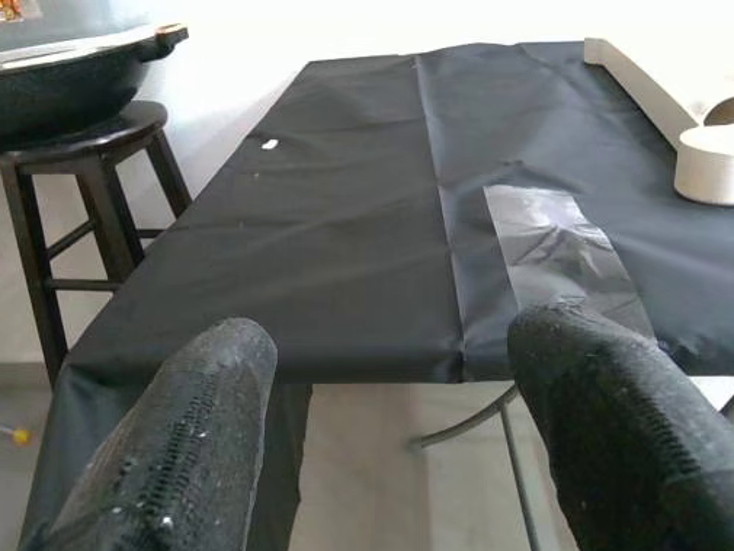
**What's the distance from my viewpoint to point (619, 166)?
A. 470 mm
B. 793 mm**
A

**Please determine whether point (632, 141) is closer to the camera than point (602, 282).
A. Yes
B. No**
B

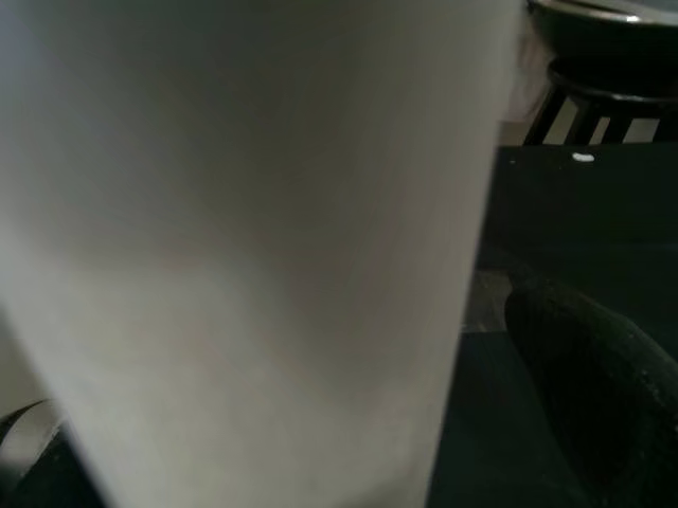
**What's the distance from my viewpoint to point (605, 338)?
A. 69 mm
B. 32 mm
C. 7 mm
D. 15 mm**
A

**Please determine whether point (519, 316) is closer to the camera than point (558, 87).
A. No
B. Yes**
B

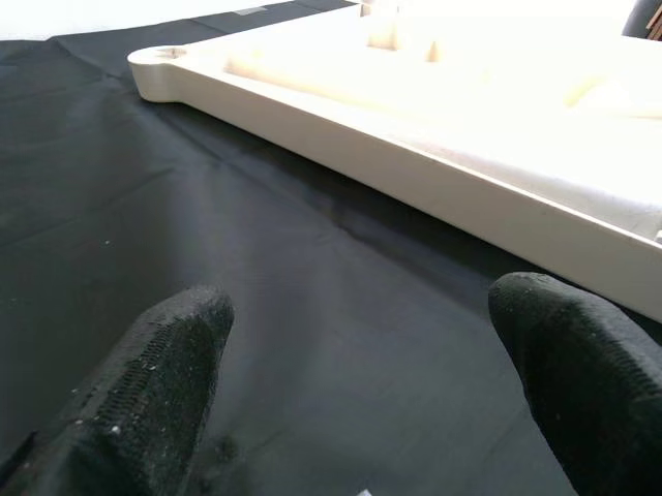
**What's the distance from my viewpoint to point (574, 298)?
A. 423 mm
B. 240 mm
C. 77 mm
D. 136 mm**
C

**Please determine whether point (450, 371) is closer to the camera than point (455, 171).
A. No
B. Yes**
B

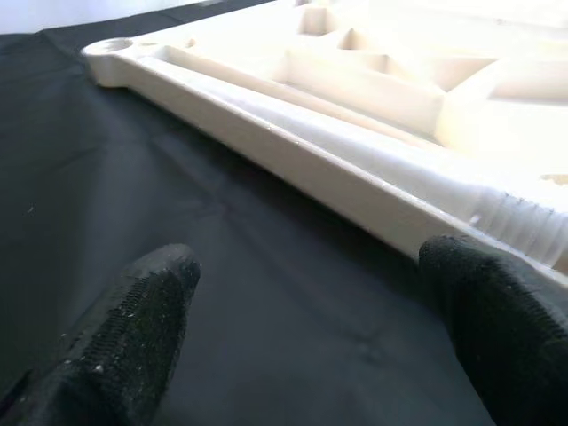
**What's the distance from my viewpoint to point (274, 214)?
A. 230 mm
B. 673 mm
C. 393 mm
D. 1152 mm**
A

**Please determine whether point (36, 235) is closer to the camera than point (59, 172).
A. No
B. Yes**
B

